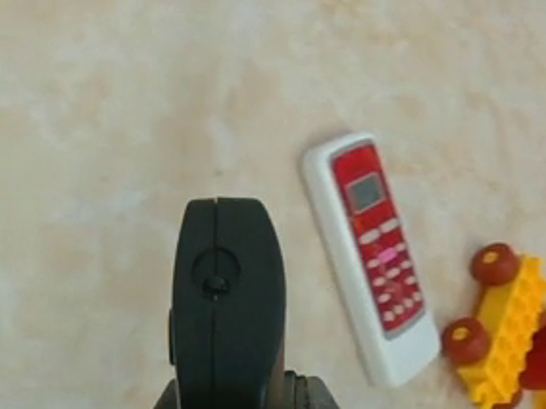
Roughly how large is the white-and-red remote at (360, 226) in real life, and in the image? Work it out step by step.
Actual span ≈ 13.2 cm
Endpoints: (333, 140), (410, 378)
Span in pixels = √((410 - 333)² + (378 - 140)²) = 250 px
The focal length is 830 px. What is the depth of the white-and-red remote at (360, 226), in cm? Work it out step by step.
Distance from the camera = focal length × actual span / span in pixels = 830 × 13.2 / 250 = 43.8 cm
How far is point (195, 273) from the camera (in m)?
0.104
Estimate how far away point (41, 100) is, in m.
0.323
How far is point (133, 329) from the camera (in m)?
0.342
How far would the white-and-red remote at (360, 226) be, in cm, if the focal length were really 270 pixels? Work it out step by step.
Distance from the camera = focal length × actual span / span in pixels = 270 × 13.2 / 250 = 14.3 cm
